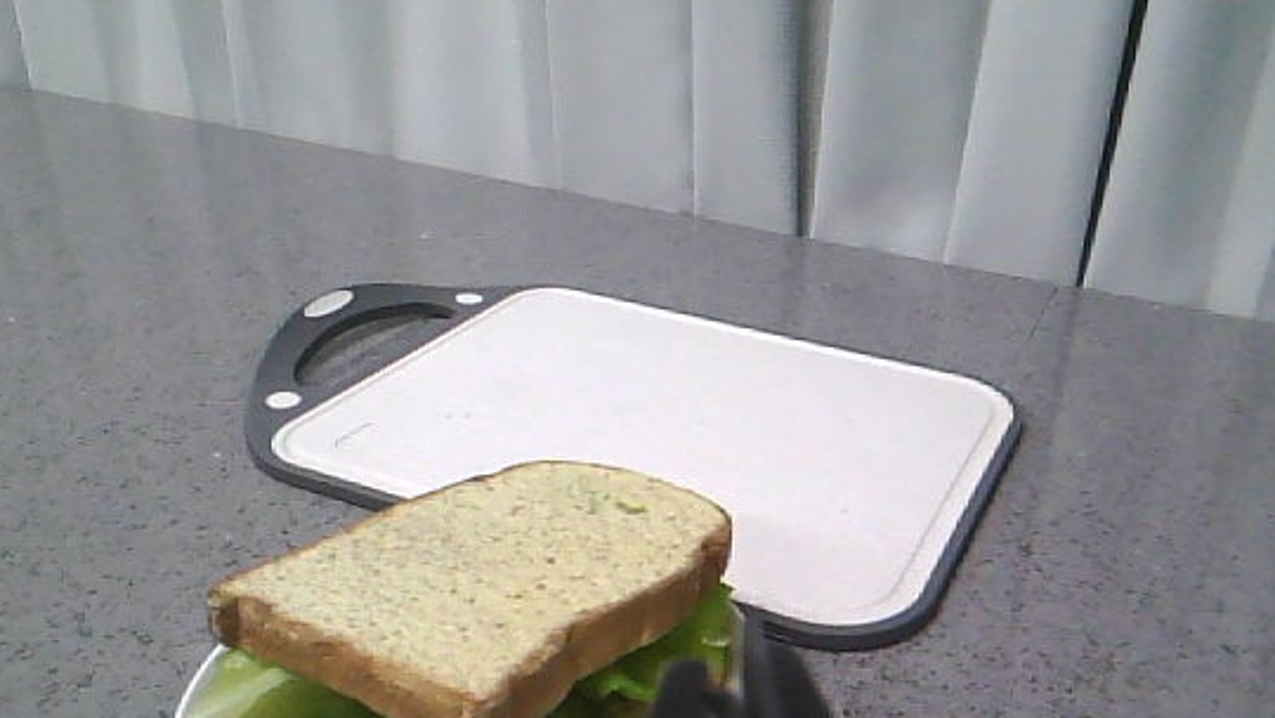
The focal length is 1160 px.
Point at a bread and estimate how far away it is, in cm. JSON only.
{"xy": [461, 608], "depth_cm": 33.1}
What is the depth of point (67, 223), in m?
0.781
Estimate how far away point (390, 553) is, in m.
0.363
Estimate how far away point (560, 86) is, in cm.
85.7
